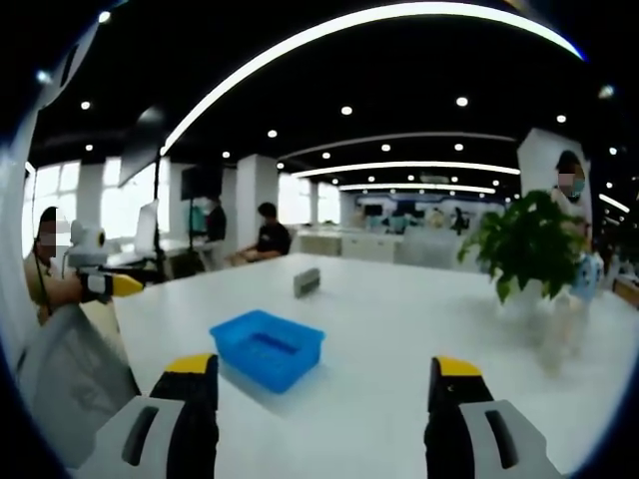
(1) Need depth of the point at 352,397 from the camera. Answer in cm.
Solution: about 24.2 centimetres
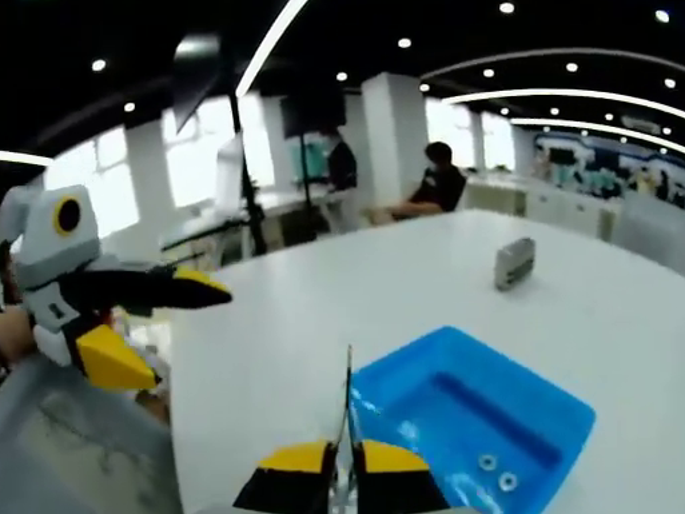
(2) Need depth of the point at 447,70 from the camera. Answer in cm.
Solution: about 330.9 centimetres
